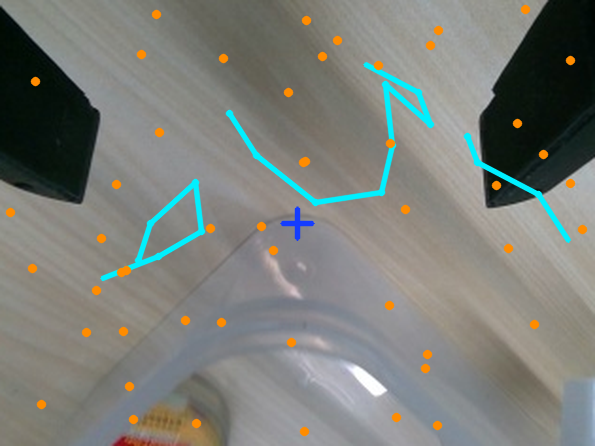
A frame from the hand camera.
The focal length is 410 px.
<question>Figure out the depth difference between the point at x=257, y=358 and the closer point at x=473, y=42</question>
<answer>5.0 cm</answer>
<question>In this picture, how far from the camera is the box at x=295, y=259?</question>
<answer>19.5 cm</answer>
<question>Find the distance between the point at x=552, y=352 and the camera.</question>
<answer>20.4 cm</answer>
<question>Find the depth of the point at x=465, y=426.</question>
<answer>22.0 cm</answer>
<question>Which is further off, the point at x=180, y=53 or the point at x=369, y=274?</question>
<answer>The point at x=369, y=274</answer>
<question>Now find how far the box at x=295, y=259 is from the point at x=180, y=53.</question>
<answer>10.1 cm</answer>
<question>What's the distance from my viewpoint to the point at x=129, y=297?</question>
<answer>20.5 cm</answer>
